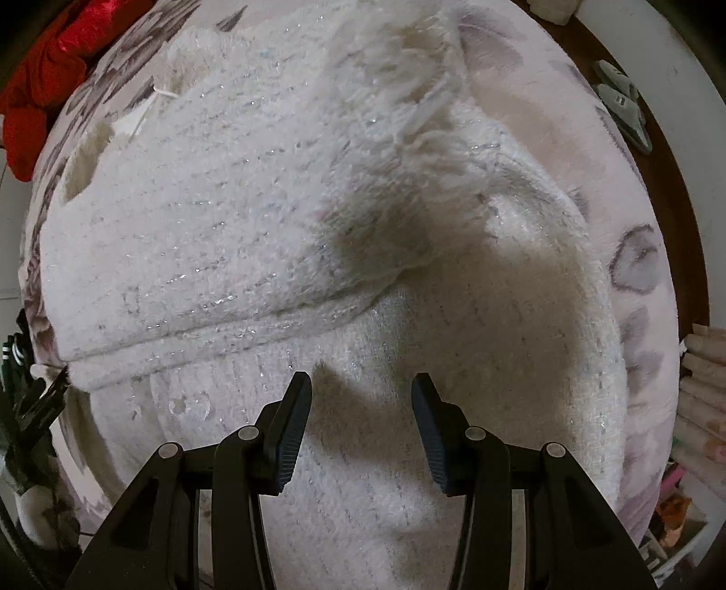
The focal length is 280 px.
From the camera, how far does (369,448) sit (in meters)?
0.131

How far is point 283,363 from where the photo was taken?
0.135 m

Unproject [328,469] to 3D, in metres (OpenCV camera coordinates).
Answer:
(-0.019, 0.087, 0.133)

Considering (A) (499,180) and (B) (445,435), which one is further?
(A) (499,180)

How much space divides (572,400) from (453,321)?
0.083 m

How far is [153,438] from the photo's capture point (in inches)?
5.88

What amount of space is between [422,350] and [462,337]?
0.067ft

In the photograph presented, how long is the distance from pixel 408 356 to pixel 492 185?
97 millimetres

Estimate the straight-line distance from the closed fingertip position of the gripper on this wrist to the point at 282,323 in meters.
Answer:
0.050

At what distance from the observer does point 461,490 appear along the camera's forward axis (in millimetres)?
63

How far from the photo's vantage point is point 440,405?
91 mm

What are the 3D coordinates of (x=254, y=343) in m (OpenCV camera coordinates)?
(-0.056, 0.018, 0.136)

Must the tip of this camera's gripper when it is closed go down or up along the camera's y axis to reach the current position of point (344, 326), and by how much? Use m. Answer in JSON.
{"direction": "up", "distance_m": 0.028}

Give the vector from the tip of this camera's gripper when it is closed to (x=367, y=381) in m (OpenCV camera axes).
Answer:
(0.001, -0.001, 0.003)

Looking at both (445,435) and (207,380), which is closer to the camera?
(445,435)

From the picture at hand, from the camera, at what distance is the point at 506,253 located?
124 millimetres

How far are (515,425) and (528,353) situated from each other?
0.125ft

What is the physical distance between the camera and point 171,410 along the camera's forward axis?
0.479ft

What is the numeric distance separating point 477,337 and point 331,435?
8.8 cm

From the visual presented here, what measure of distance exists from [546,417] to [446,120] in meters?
0.165

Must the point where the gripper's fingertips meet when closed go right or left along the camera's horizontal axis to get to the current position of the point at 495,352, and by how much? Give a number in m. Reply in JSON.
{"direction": "right", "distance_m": 0.062}

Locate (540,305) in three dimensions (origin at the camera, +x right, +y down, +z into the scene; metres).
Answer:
(0.088, -0.002, 0.119)

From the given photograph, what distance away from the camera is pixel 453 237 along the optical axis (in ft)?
0.414

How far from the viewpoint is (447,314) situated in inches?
5.02
